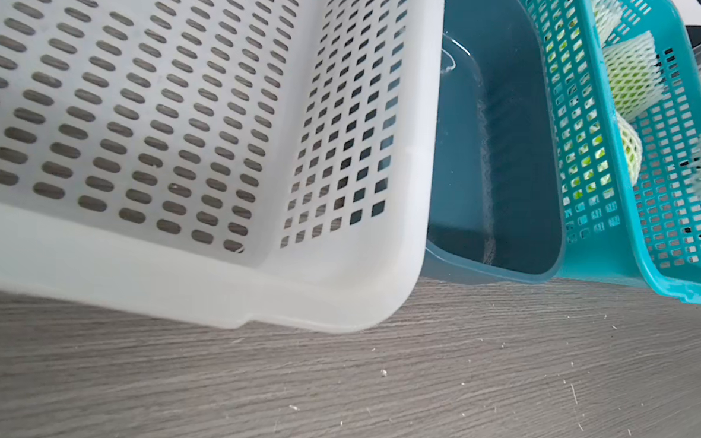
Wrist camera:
> Say which is more distant from the camera: the spot at pixel x=612, y=373 or the spot at pixel x=433, y=337.
1: the spot at pixel x=612, y=373
2: the spot at pixel x=433, y=337
1
> Say which is more distant from the camera: the spot at pixel x=659, y=106 or the spot at pixel x=503, y=431.
1: the spot at pixel x=659, y=106
2: the spot at pixel x=503, y=431
1
> Say which is more distant from the camera: the spot at pixel x=294, y=287 or the spot at pixel x=408, y=324.
1: the spot at pixel x=408, y=324
2: the spot at pixel x=294, y=287
1
> If I drew a straight line from the spot at pixel x=612, y=373 to the spot at pixel x=620, y=186, how long would it be?
1: 134 millimetres
2: 212 millimetres
3: 336 millimetres
2
